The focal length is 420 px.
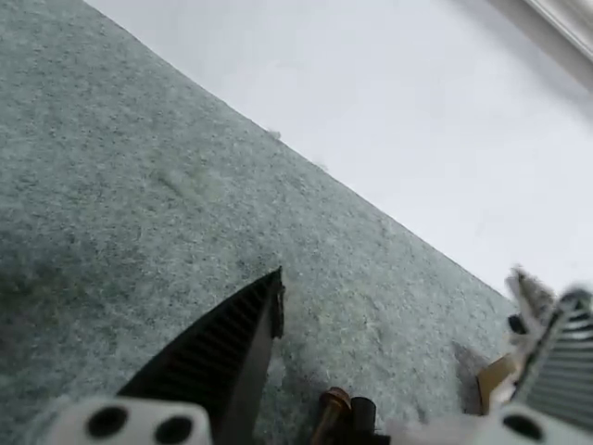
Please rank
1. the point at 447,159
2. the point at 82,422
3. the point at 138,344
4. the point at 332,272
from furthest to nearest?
the point at 447,159
the point at 332,272
the point at 138,344
the point at 82,422

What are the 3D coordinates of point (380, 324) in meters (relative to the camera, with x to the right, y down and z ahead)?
(0.068, 0.080, 0.337)

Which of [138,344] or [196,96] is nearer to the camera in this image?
[138,344]

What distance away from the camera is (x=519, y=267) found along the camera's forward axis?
1.628 ft

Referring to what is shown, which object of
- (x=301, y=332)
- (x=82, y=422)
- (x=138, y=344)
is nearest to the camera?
(x=82, y=422)

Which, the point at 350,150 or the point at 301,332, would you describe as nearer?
the point at 301,332

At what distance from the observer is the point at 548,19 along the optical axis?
1.148 ft

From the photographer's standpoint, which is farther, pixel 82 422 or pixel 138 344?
pixel 138 344

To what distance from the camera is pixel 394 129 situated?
0.43m

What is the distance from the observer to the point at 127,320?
0.709 feet

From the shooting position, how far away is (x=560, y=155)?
1.366 feet

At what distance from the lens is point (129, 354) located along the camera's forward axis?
0.673 ft

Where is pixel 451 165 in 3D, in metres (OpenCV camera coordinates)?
(0.163, -0.062, 0.439)

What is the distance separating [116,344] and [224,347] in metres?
0.13

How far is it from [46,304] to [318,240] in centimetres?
21.8

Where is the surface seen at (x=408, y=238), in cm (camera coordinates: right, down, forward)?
(12.7, 1.5, 47.1)

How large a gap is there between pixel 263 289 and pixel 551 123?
391 millimetres

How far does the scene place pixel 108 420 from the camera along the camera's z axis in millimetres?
73

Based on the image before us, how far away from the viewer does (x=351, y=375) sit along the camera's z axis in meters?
0.28

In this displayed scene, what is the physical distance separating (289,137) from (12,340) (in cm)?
32.5

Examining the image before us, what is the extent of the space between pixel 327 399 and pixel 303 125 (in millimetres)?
281

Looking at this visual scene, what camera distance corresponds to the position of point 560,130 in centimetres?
40.3

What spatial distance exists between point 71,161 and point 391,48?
0.935ft
